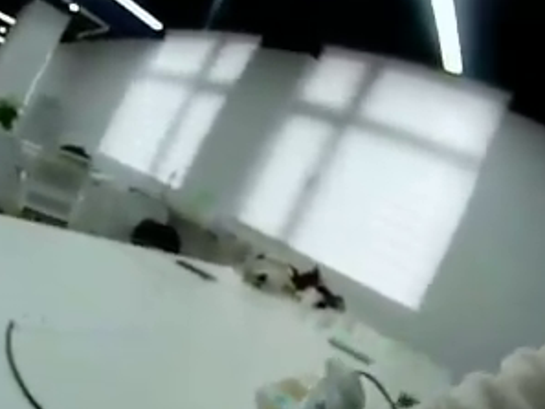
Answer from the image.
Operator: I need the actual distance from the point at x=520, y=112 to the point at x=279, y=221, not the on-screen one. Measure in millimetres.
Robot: About 1973mm
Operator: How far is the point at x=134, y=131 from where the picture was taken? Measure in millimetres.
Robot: About 3996mm
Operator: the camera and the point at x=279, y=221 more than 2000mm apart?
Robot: Yes
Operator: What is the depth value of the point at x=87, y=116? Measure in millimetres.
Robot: About 4536mm
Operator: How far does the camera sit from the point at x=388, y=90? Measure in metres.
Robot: About 2.838m
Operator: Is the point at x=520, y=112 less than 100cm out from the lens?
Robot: No
